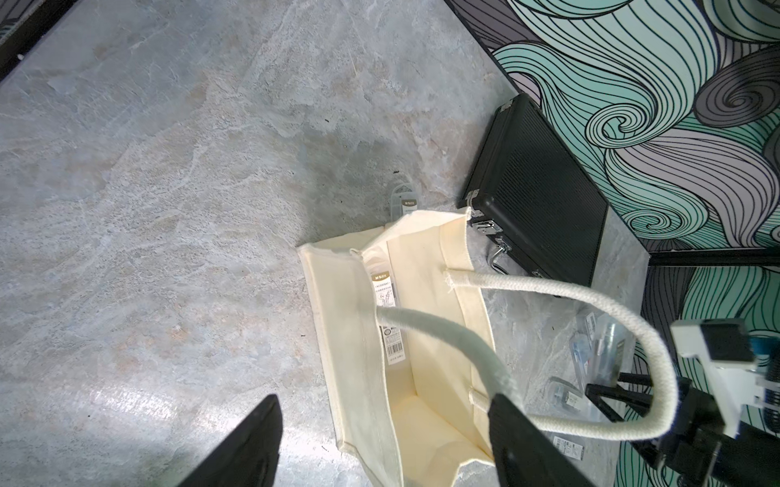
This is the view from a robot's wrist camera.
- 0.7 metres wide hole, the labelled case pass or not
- Yes
